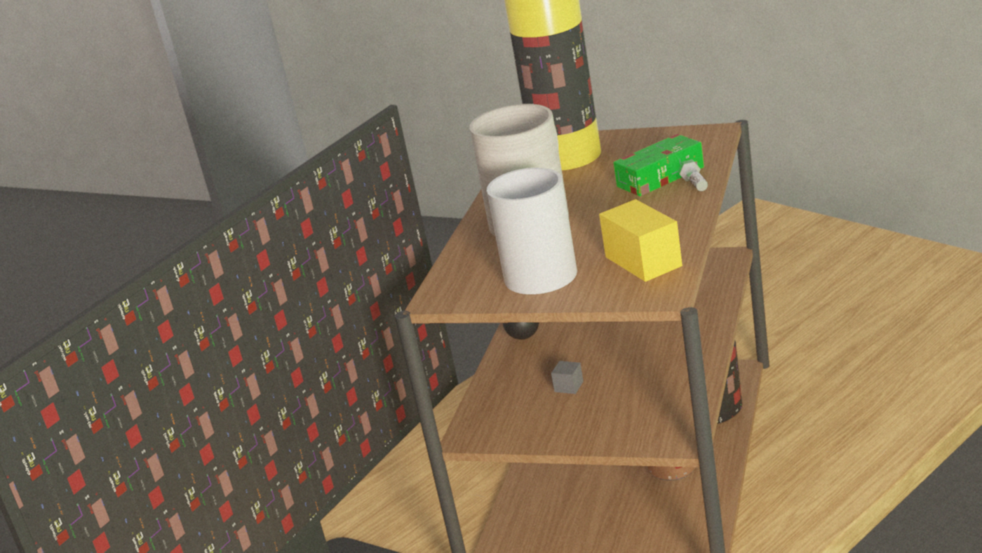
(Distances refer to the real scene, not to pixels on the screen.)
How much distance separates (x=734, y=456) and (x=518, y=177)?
437 mm

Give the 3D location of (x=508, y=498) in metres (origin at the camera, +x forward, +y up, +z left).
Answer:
(1.430, -0.241, -0.019)

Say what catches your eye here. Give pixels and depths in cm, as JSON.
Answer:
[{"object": "box", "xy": [656, 164], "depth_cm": 131.7}, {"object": "bolt", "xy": [692, 175], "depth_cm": 130.9}]

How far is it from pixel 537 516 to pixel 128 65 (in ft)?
10.89

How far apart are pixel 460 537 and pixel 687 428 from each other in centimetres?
25.5

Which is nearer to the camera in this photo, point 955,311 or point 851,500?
point 851,500

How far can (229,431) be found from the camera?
1148mm

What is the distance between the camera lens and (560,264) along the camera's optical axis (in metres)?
1.17

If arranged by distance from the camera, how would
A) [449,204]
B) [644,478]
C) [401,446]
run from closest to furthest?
[644,478]
[401,446]
[449,204]

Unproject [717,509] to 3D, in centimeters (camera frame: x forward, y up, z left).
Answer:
(119.6, -21.1, -20.5)

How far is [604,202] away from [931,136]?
2105mm

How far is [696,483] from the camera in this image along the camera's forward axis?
4.582 ft

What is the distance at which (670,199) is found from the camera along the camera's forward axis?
4.270 feet

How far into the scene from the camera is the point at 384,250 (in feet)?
4.27

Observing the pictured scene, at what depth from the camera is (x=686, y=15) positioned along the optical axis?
130.81 inches

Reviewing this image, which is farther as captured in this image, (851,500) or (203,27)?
(203,27)

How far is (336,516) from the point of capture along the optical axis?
1.47 metres

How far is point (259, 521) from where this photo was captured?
119.5cm
